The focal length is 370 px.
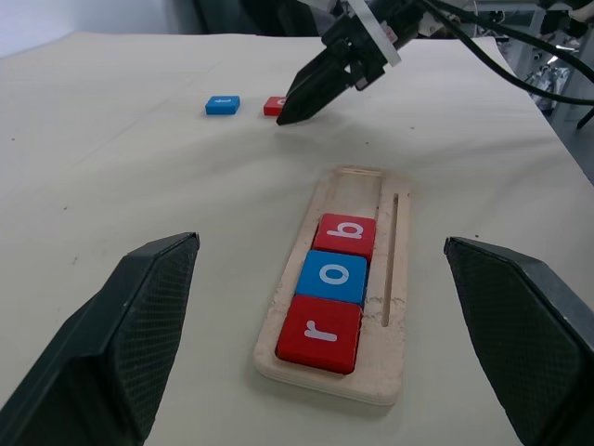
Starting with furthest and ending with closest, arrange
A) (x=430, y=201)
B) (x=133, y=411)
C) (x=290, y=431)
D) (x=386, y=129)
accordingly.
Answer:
(x=386, y=129) > (x=430, y=201) > (x=290, y=431) > (x=133, y=411)

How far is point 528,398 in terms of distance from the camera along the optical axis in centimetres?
6.9

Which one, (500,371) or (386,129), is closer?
(500,371)

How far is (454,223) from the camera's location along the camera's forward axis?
0.221m

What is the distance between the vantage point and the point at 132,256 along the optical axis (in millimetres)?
75

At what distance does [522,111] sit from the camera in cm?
35.7

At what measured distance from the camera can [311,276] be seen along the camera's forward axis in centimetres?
18.1

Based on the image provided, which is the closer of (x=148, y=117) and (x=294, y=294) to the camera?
(x=294, y=294)

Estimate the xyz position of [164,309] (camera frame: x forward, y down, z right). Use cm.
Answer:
(7.7, 1.8, -2.8)

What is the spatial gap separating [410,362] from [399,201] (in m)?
0.115

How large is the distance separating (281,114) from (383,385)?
0.857ft

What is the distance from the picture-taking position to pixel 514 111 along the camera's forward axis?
357 millimetres

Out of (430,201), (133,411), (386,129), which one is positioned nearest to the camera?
(133,411)

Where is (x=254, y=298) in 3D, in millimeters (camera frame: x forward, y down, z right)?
(180, 36, -21)

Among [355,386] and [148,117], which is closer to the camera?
[355,386]

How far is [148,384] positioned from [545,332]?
0.074 meters

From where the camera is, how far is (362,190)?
251 millimetres

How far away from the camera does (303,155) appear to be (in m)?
0.294

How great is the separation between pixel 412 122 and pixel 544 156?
0.111m

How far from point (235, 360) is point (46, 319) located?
0.316 ft

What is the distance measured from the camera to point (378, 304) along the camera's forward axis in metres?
0.172

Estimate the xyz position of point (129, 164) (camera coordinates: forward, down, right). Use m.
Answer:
(0.292, -0.049, -0.135)

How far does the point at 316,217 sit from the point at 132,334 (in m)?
0.169
